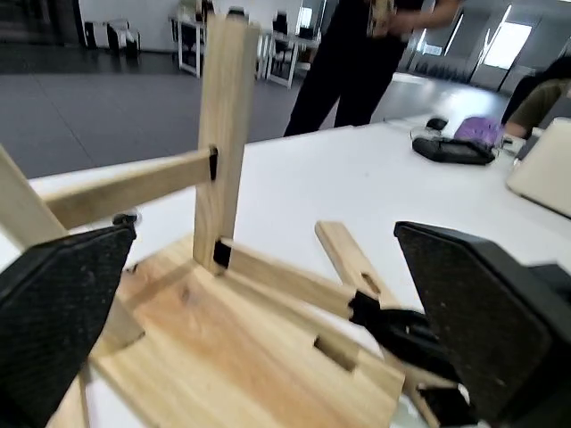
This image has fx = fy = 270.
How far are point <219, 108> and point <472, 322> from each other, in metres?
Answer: 0.188 m
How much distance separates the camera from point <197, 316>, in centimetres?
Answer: 22.2 cm
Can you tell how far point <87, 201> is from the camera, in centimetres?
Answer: 14.5 cm
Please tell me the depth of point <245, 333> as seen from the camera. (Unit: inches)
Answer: 8.5 in
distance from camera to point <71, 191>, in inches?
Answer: 5.4 in
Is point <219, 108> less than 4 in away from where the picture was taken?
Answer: no
